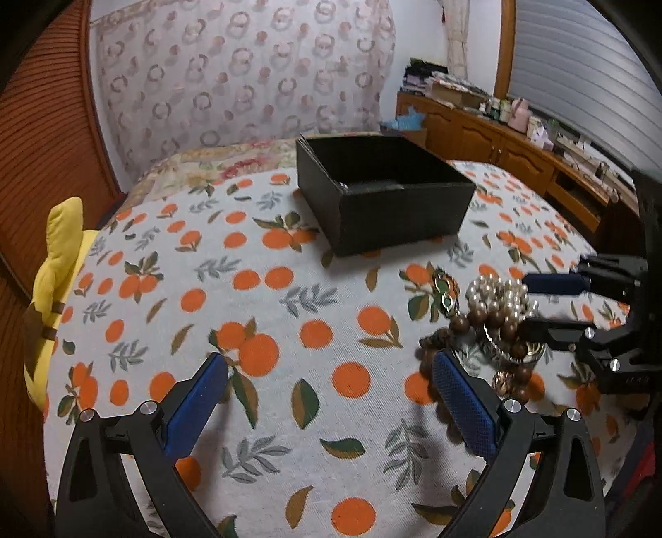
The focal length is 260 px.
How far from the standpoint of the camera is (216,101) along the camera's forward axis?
137.9 cm

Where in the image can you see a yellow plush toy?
[58, 265]

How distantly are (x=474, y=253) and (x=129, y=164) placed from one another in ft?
7.555

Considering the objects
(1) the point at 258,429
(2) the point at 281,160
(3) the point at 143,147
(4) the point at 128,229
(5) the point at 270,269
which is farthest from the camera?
(3) the point at 143,147

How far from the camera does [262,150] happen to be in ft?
3.615

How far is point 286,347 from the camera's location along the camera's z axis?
144 millimetres

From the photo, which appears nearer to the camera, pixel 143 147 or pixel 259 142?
pixel 259 142

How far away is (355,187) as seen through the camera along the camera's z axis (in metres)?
0.269

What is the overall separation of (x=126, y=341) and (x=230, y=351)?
86mm

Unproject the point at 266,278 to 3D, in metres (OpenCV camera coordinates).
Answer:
(-0.046, -0.002, 0.178)

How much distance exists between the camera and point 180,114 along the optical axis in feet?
4.375

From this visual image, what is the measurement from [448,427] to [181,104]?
214.1cm

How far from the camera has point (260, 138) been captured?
5.690 ft

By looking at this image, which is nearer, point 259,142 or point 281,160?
point 281,160

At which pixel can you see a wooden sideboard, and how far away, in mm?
(517, 145), 967 mm

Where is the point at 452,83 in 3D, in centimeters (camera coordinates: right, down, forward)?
(82.6, -134.1, 117.6)

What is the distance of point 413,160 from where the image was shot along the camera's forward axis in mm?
250

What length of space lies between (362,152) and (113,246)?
0.301 meters

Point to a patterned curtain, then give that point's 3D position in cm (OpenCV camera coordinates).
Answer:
[248, 70], at (-59.0, -152.4, 129.5)

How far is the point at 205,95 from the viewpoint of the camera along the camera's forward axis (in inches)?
51.72
